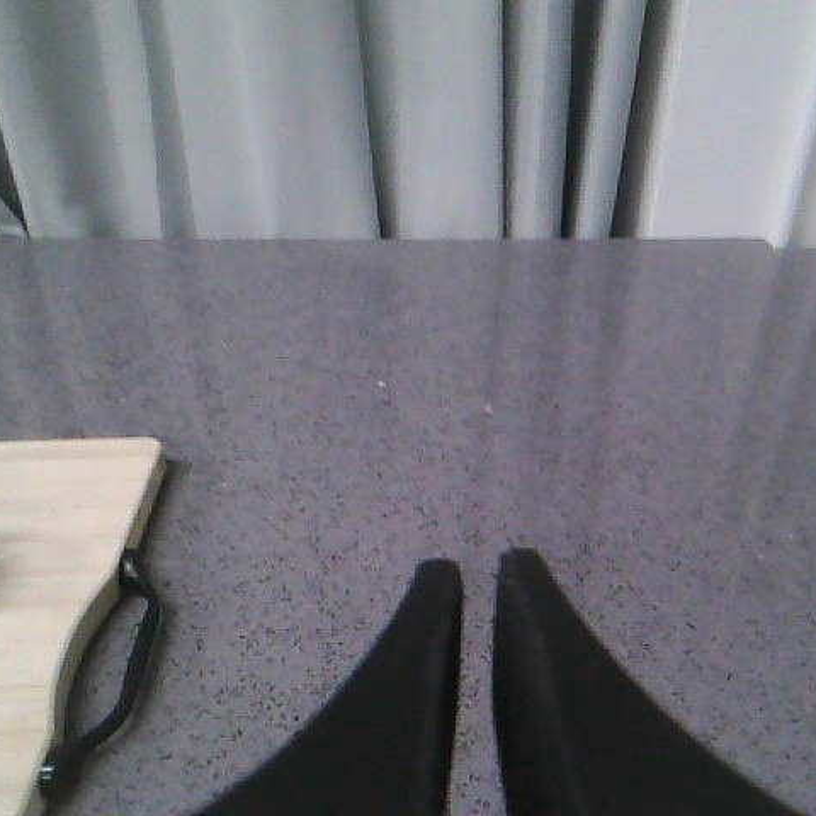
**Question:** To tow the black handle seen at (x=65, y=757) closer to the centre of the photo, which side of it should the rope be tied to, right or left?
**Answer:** right

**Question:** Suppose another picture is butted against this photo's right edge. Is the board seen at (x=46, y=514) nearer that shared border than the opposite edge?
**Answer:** no

